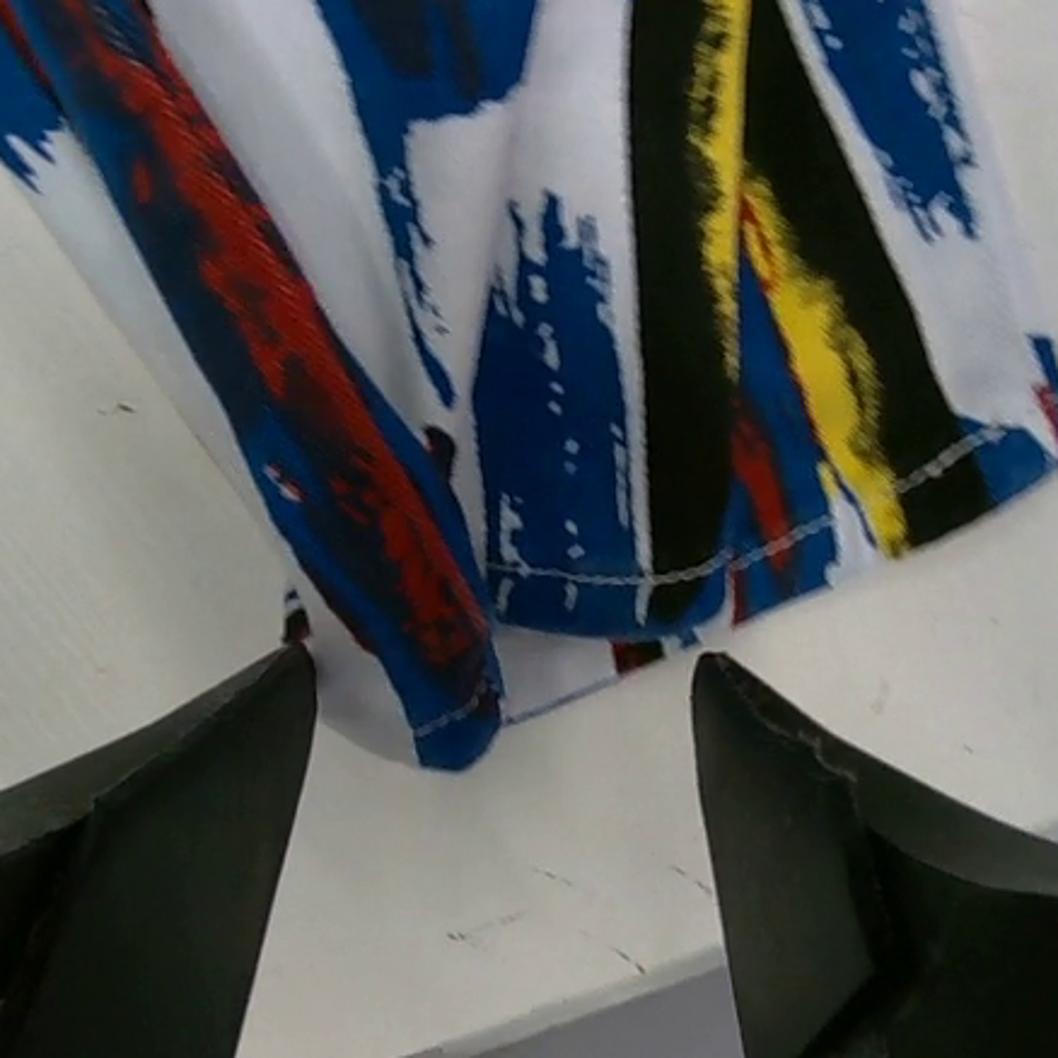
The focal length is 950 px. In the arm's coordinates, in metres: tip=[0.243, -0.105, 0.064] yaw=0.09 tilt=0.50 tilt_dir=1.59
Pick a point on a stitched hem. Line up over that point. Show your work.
Stitched hem: at (733, 551)
Where the gripper would land: (499, 570)
Error right in the picture ~ 0.046 m
Error up in the picture ~ 0.003 m
Picture right, in the arm's axes = (cos(yaw), sin(yaw)) = (cos(0.09), sin(0.09)) = (0.996, 0.090)
Picture up, in the arm's axes = (-sin(yaw), cos(yaw)) = (-0.090, 0.996)
Move = error right * picture right + error up * picture up = 0.046 * (0.996, 0.090) + 0.003 * (-0.090, 0.996) = (0.046, 0.007) m
Target = tip + move = (0.243, -0.105) + (0.046, 0.007) = (0.289, -0.098) m
Length of the move = sqrt(0.046**2 + 0.007**2) = 0.047 m
Lined up to begin with (within 0.02 m)? 0.047 >= 0.02, so no
